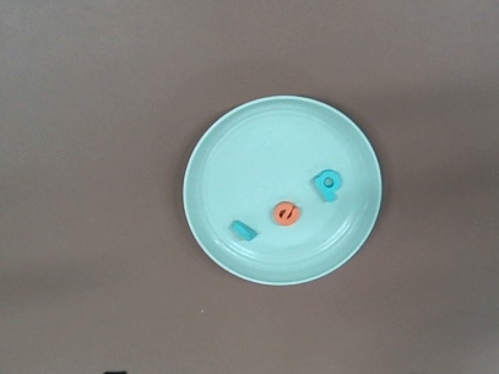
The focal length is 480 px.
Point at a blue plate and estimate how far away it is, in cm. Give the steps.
Position in the image: (283, 174)
Endpoints: (183, 190), (380, 190)
Apparent span = 380 − 183 = 197 px
Real span ≈ 19.8 cm
Depth = focal length × real span / apparent span = 480 × 19.8 / 197 = 48.2 cm
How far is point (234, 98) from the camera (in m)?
0.459
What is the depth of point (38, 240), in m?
0.487
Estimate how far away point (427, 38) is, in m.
0.459
